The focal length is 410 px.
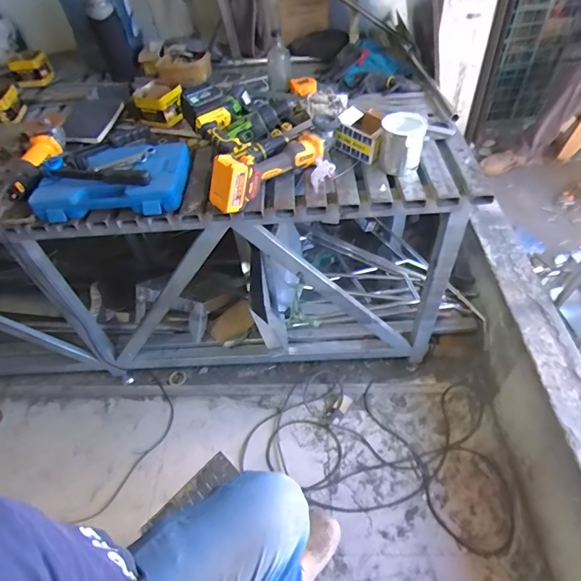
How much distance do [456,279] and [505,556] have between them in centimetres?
95.7

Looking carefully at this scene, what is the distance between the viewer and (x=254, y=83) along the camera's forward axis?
132.6 centimetres

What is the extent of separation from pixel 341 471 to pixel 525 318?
78.2cm

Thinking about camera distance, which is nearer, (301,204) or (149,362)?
(301,204)

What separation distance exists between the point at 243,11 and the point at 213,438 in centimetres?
153.9

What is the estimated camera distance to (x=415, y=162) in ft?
3.200

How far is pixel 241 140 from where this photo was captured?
1.077 m

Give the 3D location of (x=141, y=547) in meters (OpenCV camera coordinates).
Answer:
(-0.176, 0.304, 0.479)

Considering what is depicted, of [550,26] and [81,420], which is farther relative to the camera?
[550,26]

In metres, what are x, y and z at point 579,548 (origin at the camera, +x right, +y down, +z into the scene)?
(0.727, 0.646, 1.018)

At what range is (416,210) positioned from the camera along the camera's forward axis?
3.159 ft

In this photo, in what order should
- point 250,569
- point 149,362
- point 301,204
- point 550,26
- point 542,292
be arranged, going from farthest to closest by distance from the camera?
point 550,26
point 149,362
point 542,292
point 301,204
point 250,569

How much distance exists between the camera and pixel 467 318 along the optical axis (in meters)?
1.483

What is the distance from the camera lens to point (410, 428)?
1447 millimetres

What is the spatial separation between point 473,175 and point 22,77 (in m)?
1.584

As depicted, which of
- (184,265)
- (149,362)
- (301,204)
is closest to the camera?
(301,204)

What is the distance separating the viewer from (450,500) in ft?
4.194

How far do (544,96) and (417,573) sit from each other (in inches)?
84.75

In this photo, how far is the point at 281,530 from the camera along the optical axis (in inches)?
19.28

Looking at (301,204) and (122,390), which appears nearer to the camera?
(301,204)

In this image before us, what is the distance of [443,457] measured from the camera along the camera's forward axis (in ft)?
4.519

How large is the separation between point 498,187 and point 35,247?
5.913 ft

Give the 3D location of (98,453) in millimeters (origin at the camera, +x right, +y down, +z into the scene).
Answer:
(-696, 590, 1468)
